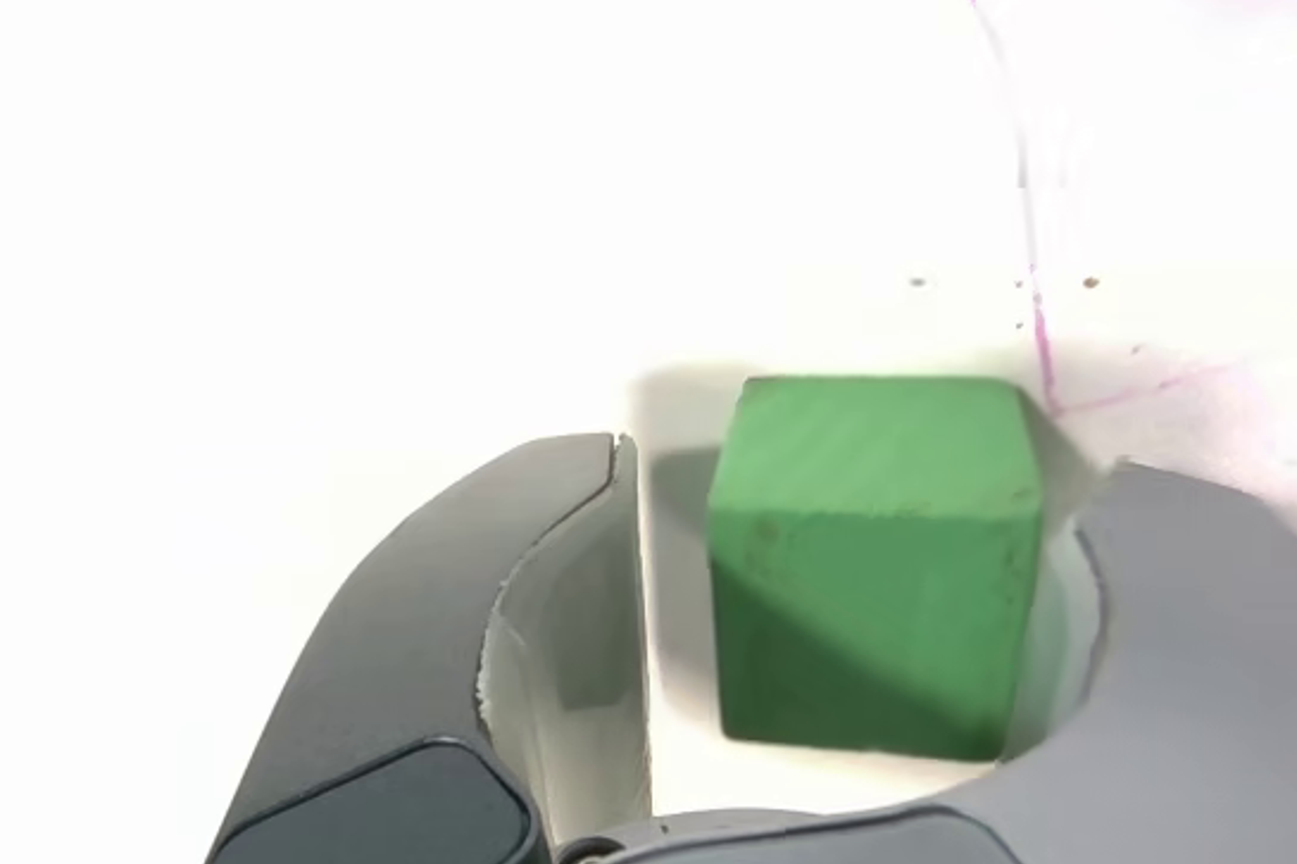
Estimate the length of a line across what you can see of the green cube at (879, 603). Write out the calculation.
Actual size ≈ 5.3 cm
Edge pixels: (867, 747), (900, 377)
Size in the image = √((900 - 867)² + (747 - 377)²) = 371 px
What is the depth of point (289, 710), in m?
0.08
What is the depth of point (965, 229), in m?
0.13
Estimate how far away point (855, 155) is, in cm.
12.5
